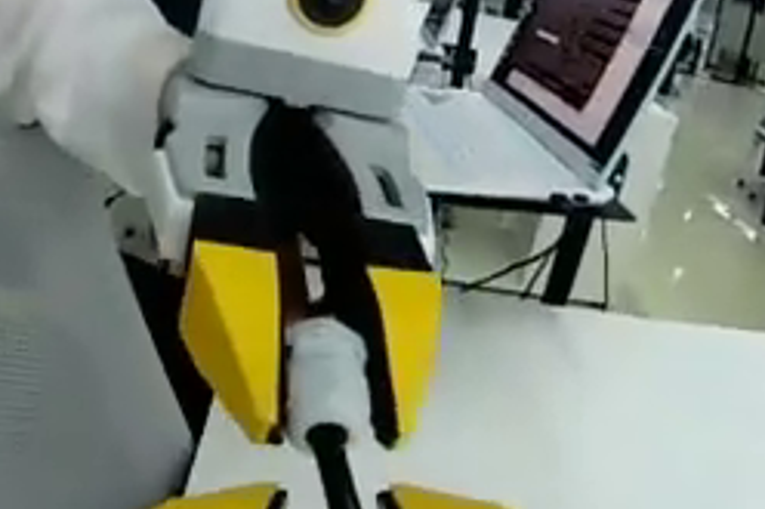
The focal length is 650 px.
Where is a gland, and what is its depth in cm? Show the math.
Location: (319, 371)
Opposite edges: (288, 385), (365, 376)
Span in pixels = sqrt((365 - 288)**2 + (385 - 376)**2) = 78 px
True span ~ 1.7 cm
Distance = focal length * true span / span in pixels = 650 * 1.7 / 78 = 14.2 cm
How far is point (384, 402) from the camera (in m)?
0.142
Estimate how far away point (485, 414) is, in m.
0.499
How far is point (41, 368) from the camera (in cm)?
30.3
